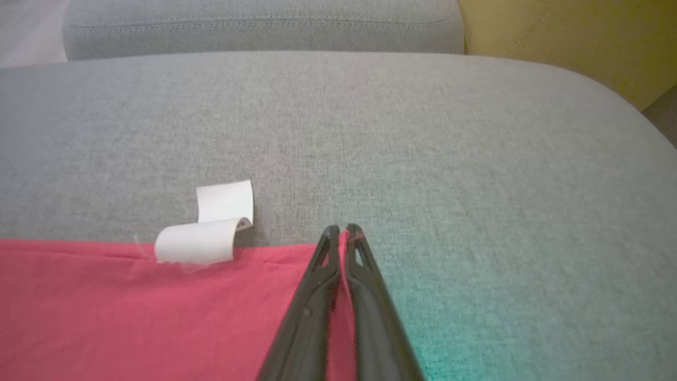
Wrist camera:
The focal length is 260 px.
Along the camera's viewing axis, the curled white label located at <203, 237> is 4.1 inches out.
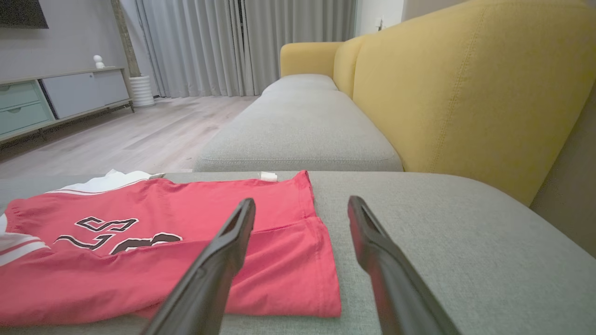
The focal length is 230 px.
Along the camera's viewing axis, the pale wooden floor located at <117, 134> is 74.9 inches out.
